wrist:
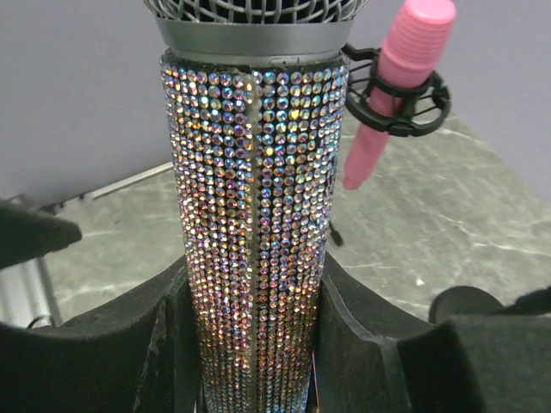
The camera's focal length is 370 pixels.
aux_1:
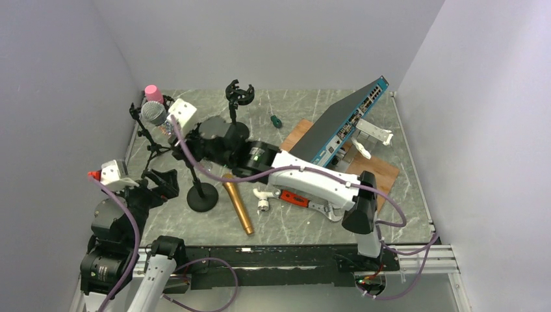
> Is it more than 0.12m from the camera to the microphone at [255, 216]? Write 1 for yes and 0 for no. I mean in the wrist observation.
0
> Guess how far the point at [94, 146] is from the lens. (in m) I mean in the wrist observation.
Roughly 0.520m
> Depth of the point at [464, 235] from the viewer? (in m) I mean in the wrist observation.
Roughly 0.557m
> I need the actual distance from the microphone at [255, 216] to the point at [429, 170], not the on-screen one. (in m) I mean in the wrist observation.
Roughly 0.595m
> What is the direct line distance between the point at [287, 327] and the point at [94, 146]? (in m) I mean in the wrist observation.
Roughly 0.510m
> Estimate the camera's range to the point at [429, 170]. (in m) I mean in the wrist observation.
Roughly 0.611m
